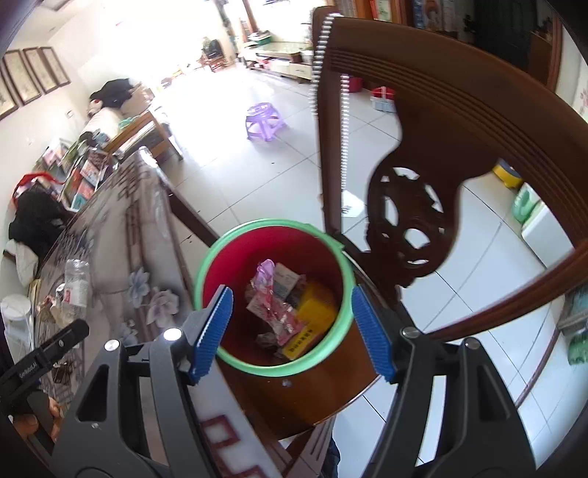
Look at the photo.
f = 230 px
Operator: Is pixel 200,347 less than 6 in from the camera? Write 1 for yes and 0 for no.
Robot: 1
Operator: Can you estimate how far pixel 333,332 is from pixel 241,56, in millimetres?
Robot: They're about 4304 mm apart.
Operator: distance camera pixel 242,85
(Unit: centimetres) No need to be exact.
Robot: That's 256 cm.
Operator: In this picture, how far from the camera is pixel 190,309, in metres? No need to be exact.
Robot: 0.27 m from the camera.
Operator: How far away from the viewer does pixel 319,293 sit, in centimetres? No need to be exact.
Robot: I'd say 39 cm.
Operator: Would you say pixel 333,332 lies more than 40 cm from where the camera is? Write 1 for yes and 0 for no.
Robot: 0
